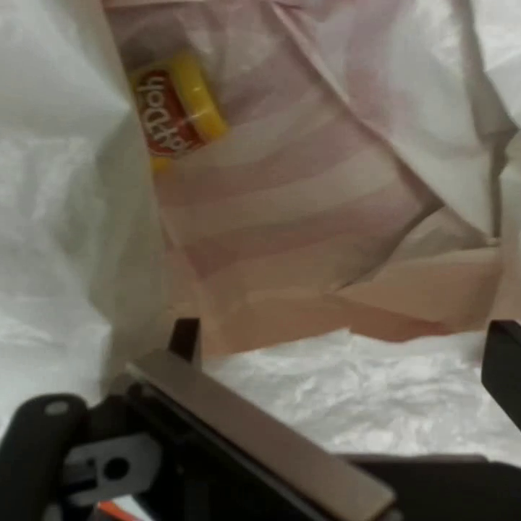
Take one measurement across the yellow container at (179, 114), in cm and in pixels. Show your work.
True size ≈ 3.7 cm
Edges: (152, 64), (191, 150)
Size in pixels = √((191 - 152)² + (150 - 64)²) = 94 px
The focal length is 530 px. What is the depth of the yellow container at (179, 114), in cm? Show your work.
Distance from the camera = focal length × true size / size in pixels = 530 × 3.7 / 94 = 20.9 cm
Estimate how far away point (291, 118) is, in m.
0.252
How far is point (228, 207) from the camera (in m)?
0.282
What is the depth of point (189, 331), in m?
0.144
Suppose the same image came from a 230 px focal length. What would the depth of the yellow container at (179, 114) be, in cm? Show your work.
Distance from the camera = focal length × true size / size in pixels = 230 × 3.7 / 94 = 9.1 cm
